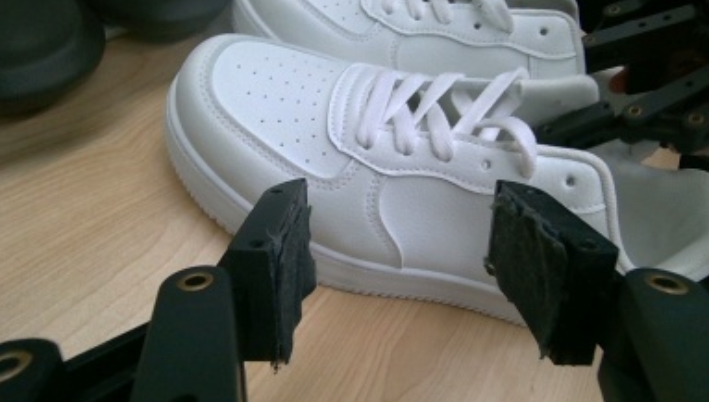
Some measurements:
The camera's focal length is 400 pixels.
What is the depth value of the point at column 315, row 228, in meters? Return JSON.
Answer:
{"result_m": 0.176}
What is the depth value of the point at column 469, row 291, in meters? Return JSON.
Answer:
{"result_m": 0.193}
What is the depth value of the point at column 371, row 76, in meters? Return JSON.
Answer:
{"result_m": 0.184}
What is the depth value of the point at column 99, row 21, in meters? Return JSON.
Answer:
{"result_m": 0.198}
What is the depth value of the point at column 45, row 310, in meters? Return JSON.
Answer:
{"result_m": 0.157}
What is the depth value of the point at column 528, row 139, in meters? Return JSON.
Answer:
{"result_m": 0.157}
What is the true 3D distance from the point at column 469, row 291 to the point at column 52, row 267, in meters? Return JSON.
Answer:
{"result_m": 0.182}
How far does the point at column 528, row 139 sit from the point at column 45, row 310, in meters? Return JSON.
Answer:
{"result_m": 0.200}
